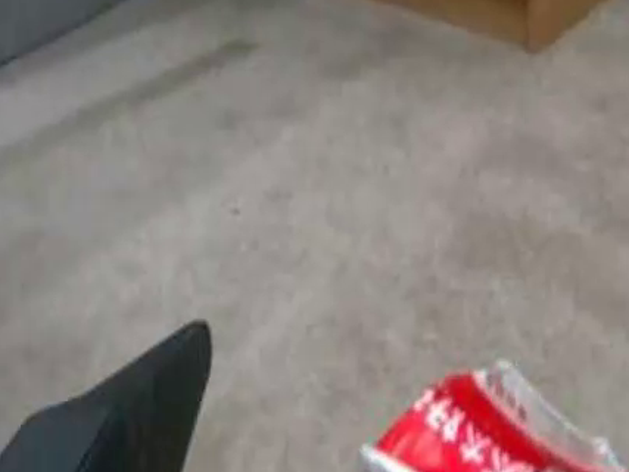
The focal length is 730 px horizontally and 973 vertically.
Find the depth of pixel (472, 379). [centimetres] Leave out the unit.
=> 41.2
Guess how far pixel (47, 191) is from the lens. [centimetres] Leave out the unit.
=> 68.0
How far from the camera would you say pixel (360, 235) is? [centimetres] Leave out the unit.
=> 60.9
How far away does pixel (232, 460) sit from the point where this was shot? [centimetres] Leave out the unit.
=> 44.5
